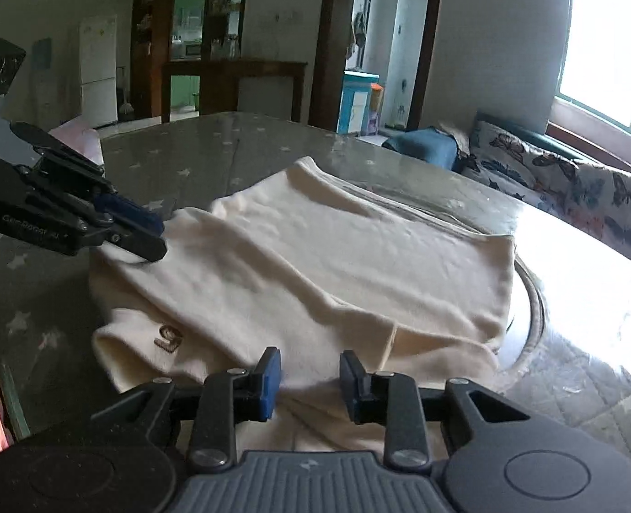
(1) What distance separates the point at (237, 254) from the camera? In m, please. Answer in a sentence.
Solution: The z-distance from the camera to the point at (237, 254) is 0.232 metres.
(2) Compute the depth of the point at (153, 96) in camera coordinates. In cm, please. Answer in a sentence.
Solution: The point at (153, 96) sits 344.7 centimetres from the camera.
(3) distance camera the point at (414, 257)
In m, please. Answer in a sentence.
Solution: The camera is separated from the point at (414, 257) by 0.293 metres.
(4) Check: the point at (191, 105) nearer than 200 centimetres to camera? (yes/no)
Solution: No
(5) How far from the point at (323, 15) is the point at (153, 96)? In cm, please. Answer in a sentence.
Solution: Going straight from the point at (153, 96) to the point at (323, 15) covers 250.3 centimetres.
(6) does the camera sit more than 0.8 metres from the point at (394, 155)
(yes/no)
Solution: No
